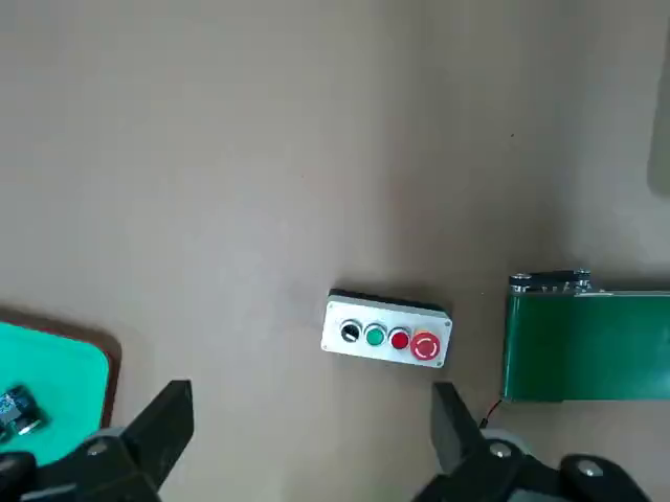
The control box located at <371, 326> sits 391 millimeters from the gripper's fingertips.
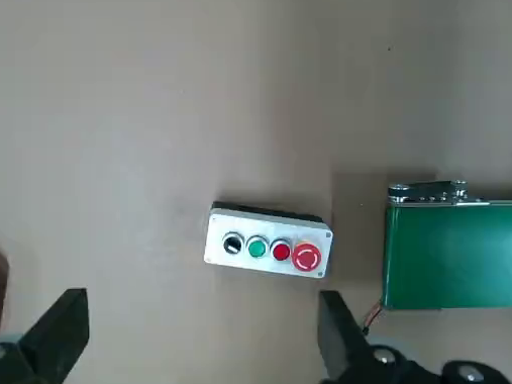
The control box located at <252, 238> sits 379 millimeters from the gripper's fingertips.
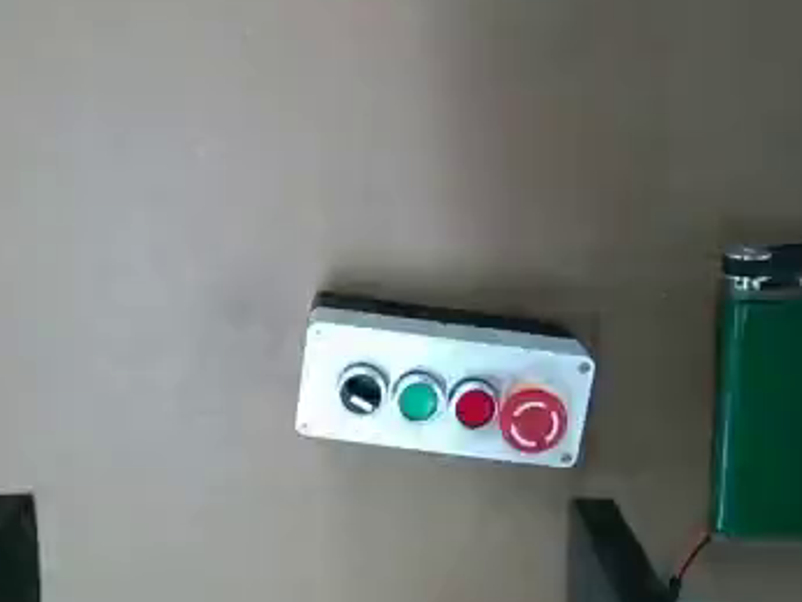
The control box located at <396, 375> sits 375 millimeters from the gripper's fingertips.
